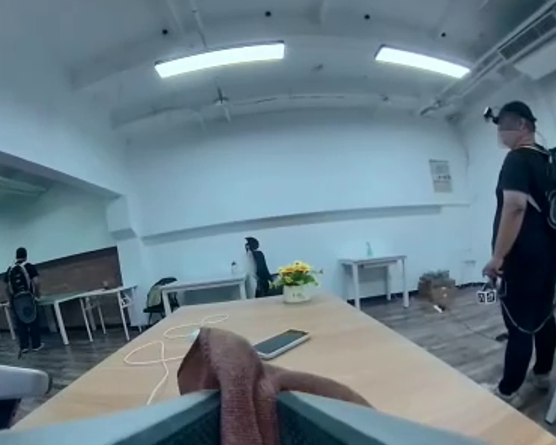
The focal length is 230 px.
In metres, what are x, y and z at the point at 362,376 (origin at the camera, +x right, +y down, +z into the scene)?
(0.158, 0.262, 0.331)

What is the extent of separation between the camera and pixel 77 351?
2.02 m

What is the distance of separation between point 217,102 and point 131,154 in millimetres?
1673

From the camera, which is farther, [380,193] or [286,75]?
[380,193]

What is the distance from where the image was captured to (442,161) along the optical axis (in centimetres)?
360.0

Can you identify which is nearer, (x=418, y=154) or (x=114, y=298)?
(x=114, y=298)

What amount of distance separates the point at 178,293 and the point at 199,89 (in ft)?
9.73

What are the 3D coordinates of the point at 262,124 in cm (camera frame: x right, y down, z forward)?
(-21.8, -149.4, 343.8)

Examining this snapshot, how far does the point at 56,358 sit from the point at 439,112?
6.86 meters

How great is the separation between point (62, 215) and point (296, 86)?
170.17 inches

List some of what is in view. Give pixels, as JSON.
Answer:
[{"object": "cloth", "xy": [238, 424]}]

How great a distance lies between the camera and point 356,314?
2.224 feet

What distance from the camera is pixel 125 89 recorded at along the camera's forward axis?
2.50m

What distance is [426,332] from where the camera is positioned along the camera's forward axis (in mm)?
1944

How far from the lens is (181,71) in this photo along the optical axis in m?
2.02

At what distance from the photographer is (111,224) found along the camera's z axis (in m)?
2.92

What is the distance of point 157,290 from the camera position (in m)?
2.79

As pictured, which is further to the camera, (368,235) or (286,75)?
(368,235)
